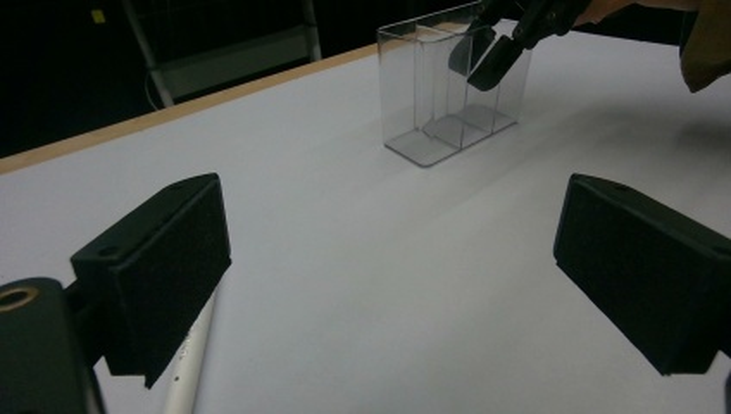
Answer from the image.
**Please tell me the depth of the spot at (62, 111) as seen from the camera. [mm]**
about 1642 mm

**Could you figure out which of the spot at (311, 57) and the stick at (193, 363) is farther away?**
the spot at (311, 57)

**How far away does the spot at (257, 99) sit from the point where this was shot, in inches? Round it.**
about 19 in

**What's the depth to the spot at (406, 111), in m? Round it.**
about 0.31 m

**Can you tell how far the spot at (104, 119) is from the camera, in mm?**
about 1705 mm

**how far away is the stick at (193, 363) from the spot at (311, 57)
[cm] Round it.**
about 201 cm

